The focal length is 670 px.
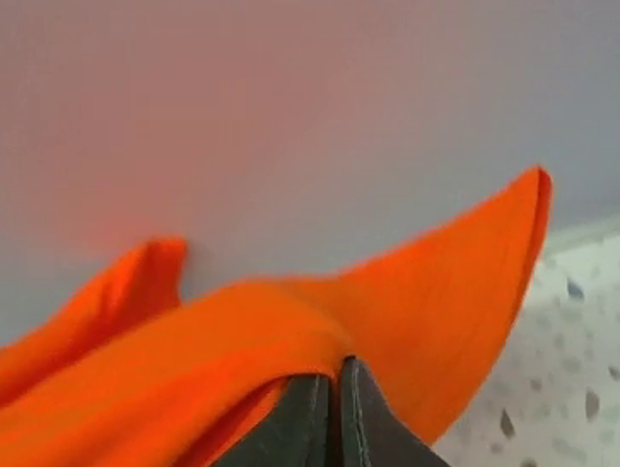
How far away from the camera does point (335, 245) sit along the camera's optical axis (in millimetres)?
676

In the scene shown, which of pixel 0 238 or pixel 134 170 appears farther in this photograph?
pixel 0 238

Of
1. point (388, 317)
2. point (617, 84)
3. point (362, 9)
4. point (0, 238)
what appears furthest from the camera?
point (0, 238)

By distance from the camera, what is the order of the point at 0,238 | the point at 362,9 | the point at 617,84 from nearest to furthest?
1. the point at 362,9
2. the point at 617,84
3. the point at 0,238

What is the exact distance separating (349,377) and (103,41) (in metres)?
0.416

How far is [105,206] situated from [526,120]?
1.223 feet

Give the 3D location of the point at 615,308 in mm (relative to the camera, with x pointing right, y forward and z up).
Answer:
(282, 603, -69)

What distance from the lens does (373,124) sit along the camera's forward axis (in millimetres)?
561

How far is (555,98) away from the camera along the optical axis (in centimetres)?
55.9

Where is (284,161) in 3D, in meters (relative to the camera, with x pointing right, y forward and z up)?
(-0.021, 0.583, 0.060)

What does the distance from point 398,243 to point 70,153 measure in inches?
12.56

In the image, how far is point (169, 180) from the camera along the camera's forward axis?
586 mm

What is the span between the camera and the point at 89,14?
0.465 meters

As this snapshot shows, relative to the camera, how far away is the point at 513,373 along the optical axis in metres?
0.599

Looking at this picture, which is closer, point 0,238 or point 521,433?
point 521,433

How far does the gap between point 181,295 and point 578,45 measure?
44.5 cm

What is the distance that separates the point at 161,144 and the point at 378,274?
37.1cm

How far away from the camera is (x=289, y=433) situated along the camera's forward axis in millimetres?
96

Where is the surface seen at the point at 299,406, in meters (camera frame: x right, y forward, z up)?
(-0.002, 0.109, -0.029)

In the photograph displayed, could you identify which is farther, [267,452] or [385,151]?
[385,151]

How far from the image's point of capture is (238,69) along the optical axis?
50.9 cm

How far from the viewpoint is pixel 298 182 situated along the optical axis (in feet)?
1.981

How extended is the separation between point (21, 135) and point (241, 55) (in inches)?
7.28
